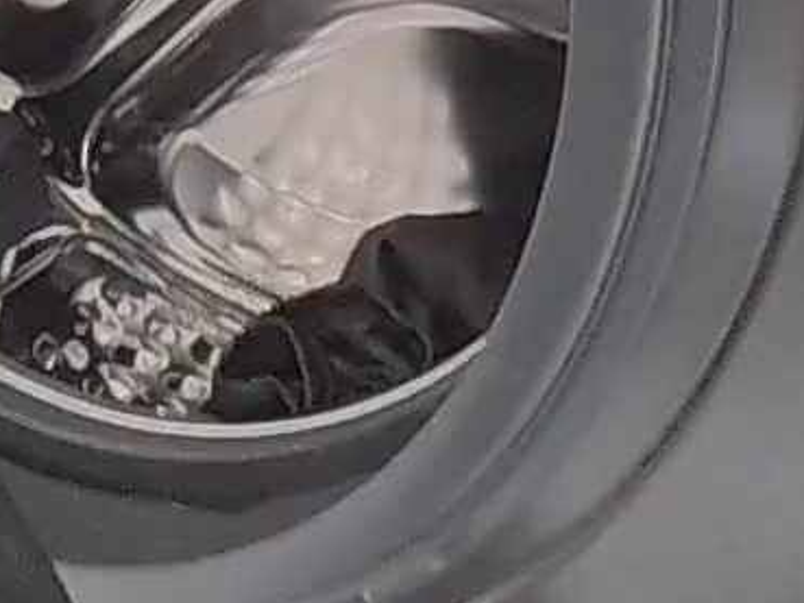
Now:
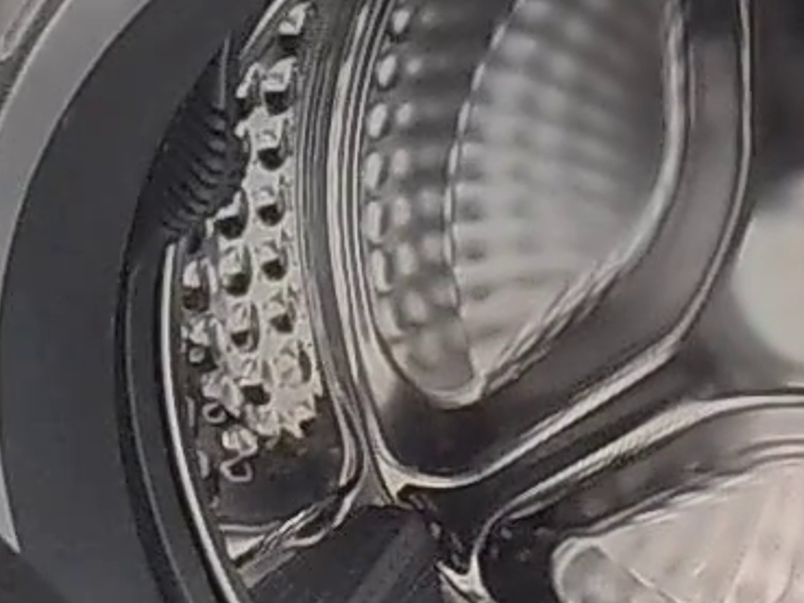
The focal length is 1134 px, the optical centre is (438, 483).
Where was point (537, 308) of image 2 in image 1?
out of view
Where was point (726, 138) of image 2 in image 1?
out of view
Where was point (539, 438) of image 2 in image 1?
[129, 25]
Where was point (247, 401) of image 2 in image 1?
out of view
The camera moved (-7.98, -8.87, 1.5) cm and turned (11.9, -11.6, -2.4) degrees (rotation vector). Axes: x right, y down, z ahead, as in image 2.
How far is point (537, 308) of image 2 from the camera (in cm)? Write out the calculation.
In image 1: out of view, so can't triangulate
Estimated depth ≈ 51.8 cm
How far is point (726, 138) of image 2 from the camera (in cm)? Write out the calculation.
In image 1: out of view, so can't triangulate
Estimated depth ≈ 42.7 cm
